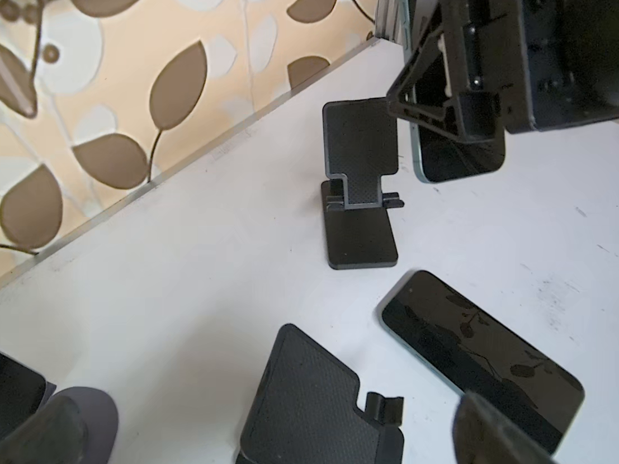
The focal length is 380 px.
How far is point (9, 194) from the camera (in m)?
0.41
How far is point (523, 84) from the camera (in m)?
0.15
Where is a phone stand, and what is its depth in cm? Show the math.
Location: (357, 123)
Edges: (352, 101), (368, 267)
Size in the image = sqrt((368 - 352)**2 + (267 - 101)**2) = 167 px
True size ~ 15.4 cm
Depth = focal length * true size / size in the image = 380 * 15.4 / 167 = 35.0 cm
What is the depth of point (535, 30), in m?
0.15
